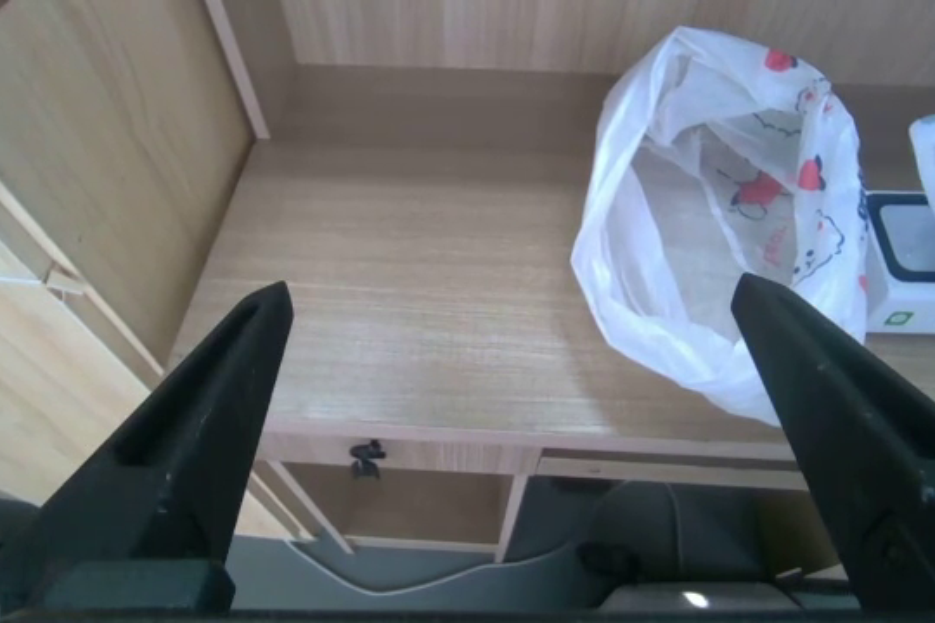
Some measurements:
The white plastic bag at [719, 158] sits 58.2 cm from the camera.
